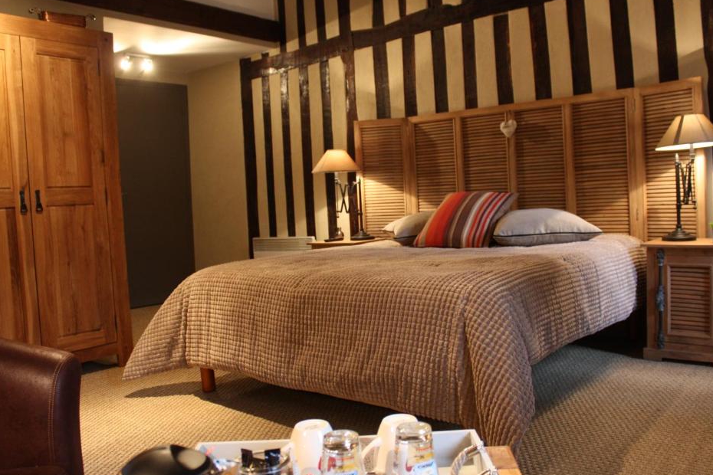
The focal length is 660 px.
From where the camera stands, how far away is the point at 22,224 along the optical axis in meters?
3.52

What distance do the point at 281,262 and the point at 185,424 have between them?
87cm

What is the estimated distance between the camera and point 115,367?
12.9 feet

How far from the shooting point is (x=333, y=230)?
5.47 meters

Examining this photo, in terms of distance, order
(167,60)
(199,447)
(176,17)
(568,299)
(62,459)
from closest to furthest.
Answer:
(199,447)
(62,459)
(568,299)
(176,17)
(167,60)

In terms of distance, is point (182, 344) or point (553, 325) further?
point (182, 344)

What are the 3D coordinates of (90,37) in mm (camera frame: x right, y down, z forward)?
(-1560, -1169, 3846)

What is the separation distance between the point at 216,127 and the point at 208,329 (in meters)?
3.67

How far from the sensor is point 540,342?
2413mm

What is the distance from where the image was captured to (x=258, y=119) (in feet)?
19.4

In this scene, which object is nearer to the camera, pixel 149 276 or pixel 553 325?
pixel 553 325

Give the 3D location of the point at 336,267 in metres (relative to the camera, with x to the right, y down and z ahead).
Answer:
(-0.08, 0.13, 2.85)

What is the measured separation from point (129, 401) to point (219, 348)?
2.10 feet

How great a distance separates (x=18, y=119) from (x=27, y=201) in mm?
439

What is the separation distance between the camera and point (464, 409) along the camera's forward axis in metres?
2.11

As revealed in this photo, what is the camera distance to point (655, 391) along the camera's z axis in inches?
113

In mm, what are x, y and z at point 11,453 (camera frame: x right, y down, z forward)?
(-797, 498, 1512)

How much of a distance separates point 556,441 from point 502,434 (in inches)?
20.7

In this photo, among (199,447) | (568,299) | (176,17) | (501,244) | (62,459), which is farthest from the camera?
(176,17)

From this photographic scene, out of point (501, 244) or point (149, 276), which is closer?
point (501, 244)

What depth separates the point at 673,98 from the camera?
3.67 m

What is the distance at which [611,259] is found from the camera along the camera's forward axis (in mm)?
3264

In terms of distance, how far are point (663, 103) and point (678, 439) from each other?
83.0 inches
